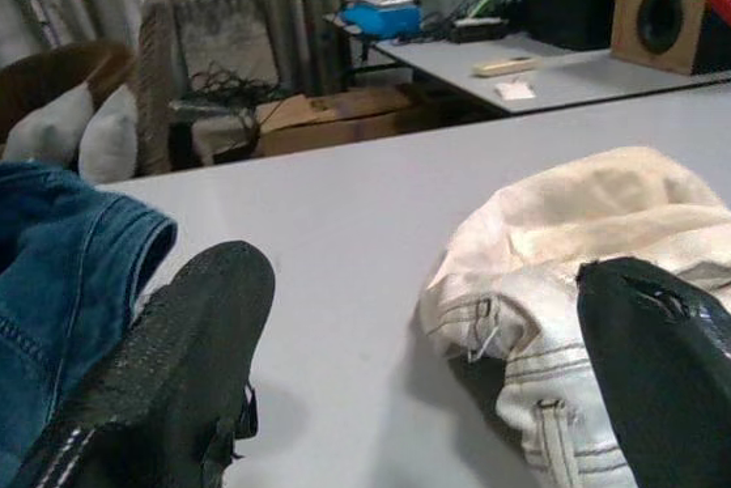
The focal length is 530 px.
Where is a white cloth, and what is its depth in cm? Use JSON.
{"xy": [46, 135], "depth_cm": 118.1}
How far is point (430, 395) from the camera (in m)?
0.303
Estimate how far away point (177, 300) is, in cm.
7.5
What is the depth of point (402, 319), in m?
0.365
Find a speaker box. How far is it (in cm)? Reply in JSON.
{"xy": [666, 29], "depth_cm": 87.7}
